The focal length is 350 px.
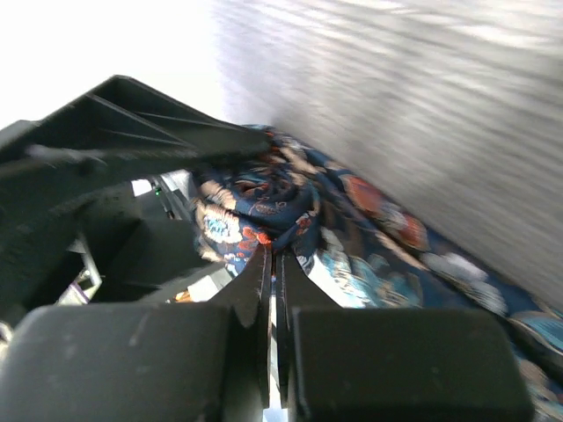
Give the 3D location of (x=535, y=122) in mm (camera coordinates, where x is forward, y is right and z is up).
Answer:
(71, 53, 18)

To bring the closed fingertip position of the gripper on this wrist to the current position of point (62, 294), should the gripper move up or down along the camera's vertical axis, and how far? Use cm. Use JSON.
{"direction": "down", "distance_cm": 2.3}

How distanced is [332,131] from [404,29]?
0.047 metres

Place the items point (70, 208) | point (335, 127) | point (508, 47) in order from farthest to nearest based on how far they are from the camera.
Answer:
1. point (70, 208)
2. point (335, 127)
3. point (508, 47)

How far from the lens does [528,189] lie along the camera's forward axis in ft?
0.255

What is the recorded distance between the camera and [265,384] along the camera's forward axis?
67mm

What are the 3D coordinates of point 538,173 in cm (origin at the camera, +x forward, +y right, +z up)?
(7.5, 5.6, 0.8)

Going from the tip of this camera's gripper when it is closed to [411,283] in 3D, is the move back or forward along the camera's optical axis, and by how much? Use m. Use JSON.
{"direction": "back", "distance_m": 0.038}

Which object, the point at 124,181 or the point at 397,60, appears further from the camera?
the point at 124,181

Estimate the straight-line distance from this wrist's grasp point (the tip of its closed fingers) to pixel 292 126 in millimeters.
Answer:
57

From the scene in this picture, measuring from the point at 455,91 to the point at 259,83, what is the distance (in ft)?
0.336

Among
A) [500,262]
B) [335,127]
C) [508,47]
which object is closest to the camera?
[508,47]

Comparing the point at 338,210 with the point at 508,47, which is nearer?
the point at 508,47

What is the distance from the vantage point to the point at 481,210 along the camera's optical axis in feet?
0.296

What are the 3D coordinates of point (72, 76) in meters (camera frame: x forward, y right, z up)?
(0.650, -0.401, 0.257)

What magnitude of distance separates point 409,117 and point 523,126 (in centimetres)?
3.1

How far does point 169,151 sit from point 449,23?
0.350ft

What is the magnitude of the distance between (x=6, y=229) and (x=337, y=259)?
0.378 feet

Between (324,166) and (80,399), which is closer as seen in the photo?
(80,399)

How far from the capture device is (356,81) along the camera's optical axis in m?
0.110

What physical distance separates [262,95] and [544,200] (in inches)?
4.91

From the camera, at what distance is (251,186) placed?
0.139 m

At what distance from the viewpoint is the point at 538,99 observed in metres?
0.069

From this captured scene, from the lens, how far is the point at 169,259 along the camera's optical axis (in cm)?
19.0

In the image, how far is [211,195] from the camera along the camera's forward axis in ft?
0.465

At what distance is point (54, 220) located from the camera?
0.145 metres

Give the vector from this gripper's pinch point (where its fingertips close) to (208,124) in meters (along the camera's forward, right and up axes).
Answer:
(0.011, -0.032, 0.058)
